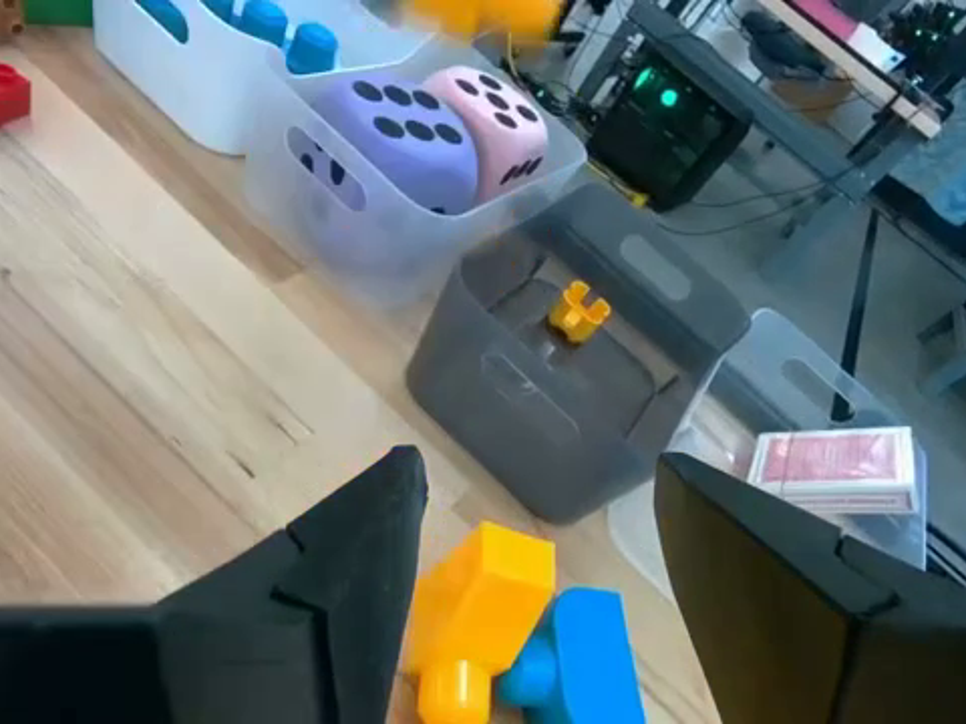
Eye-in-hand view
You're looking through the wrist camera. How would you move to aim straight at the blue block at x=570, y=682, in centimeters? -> right by 2.5 centimeters, down by 14.9 centimeters
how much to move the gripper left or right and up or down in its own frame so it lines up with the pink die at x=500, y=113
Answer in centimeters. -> right by 0.2 centimeters, up by 5.9 centimeters
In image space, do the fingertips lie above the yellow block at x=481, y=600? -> yes
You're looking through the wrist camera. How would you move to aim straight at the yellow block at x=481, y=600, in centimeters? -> left by 1.0 centimeters, down by 10.4 centimeters
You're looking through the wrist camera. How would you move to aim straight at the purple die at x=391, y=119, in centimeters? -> left by 5.7 centimeters, up by 5.6 centimeters
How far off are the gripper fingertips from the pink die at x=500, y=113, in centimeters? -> 35.2 centimeters
